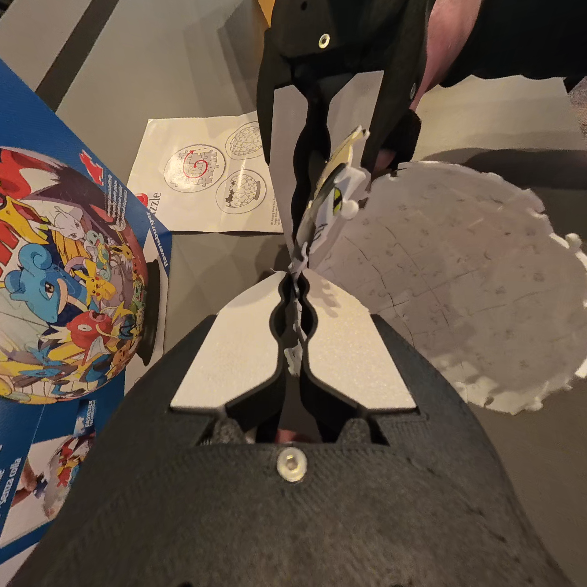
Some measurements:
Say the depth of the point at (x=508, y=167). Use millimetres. 224 millimetres.
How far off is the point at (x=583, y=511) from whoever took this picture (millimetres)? 145 millimetres.
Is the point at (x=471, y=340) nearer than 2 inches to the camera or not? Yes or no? No.
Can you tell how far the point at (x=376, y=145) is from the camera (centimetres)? 11.9 centimetres.
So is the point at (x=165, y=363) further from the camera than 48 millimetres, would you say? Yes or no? Yes.
